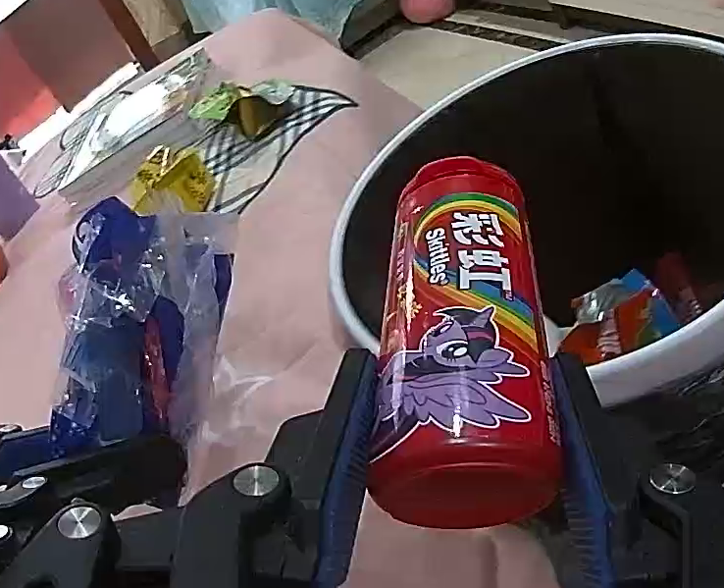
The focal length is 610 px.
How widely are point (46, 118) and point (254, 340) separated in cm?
404.6

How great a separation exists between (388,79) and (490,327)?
1.59m

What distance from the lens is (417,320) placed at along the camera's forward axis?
11.5cm

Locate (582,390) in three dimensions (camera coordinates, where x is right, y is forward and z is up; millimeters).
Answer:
(38, 100, -18)

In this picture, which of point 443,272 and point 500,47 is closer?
point 443,272

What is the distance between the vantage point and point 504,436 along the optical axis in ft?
0.30

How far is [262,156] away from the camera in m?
0.41

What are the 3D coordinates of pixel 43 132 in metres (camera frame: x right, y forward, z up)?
(-2.096, 3.424, 0.950)

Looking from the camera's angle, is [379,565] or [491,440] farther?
[379,565]

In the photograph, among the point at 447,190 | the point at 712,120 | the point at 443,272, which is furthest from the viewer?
the point at 712,120

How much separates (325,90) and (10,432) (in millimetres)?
343

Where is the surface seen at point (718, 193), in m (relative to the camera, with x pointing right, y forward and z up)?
(0.175, 0.259, 0.046)

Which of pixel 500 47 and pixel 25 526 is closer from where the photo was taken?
pixel 25 526

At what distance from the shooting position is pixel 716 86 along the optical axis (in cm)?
22.4

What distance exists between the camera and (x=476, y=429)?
93 mm

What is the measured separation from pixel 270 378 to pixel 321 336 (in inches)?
1.21

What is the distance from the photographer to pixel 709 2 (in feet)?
2.83

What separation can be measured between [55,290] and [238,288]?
231 mm

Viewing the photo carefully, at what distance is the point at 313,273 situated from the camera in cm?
28.4

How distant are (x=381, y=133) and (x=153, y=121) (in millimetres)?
254

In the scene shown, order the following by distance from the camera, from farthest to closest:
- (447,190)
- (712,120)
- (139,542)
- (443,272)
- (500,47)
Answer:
(500,47), (712,120), (447,190), (443,272), (139,542)

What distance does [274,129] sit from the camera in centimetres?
42.6

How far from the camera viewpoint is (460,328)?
0.356 feet
